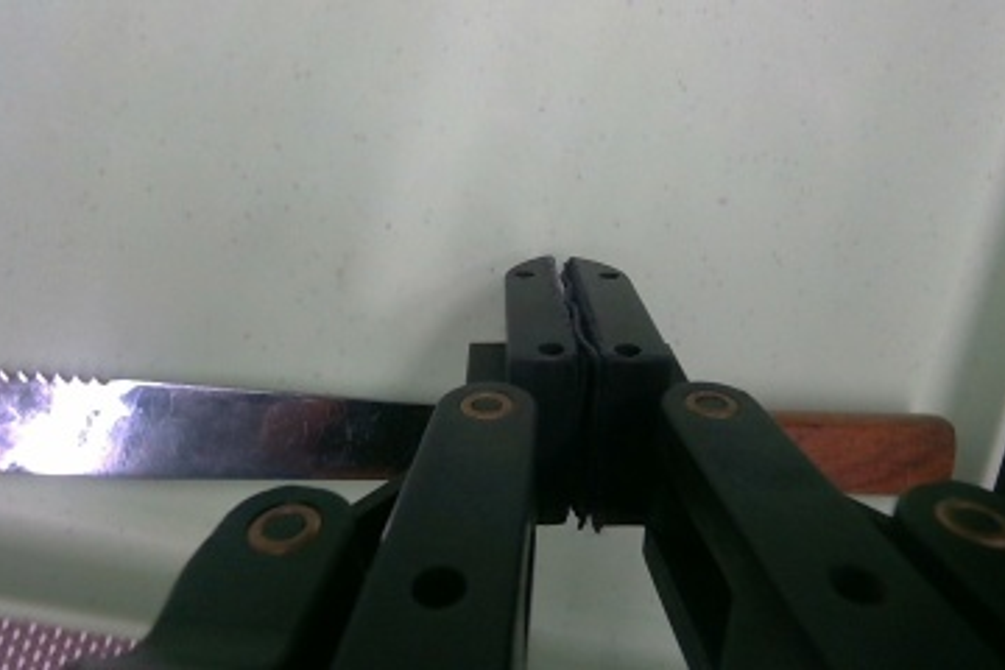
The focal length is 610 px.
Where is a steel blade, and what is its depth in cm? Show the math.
Pixel: (40, 425)
Endpoints: (175, 476), (180, 386)
Size in the image = √((180 − 175)² + (476 − 386)²) = 90 px
Physical size ≈ 1.4 cm
Distance from the camera = focal length × physical size / size in the image = 610 × 1.4 / 90 = 9.5 cm
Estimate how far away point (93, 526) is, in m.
0.095
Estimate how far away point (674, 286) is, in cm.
11.4
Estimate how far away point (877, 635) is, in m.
0.045
